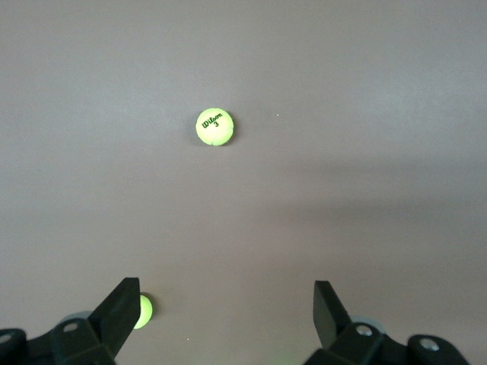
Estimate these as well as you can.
<question>Set the gripper width for the tennis ball at column 214, row 123: how wide is it? (in meters) Use a full sentence.</question>
<answer>The real-world width of the tennis ball at column 214, row 123 is close to 0.067 metres.</answer>
<question>please estimate depth for the tennis ball at column 214, row 123
(in meters) Use a full sentence.</question>
<answer>The depth of the tennis ball at column 214, row 123 is 0.518 metres.</answer>
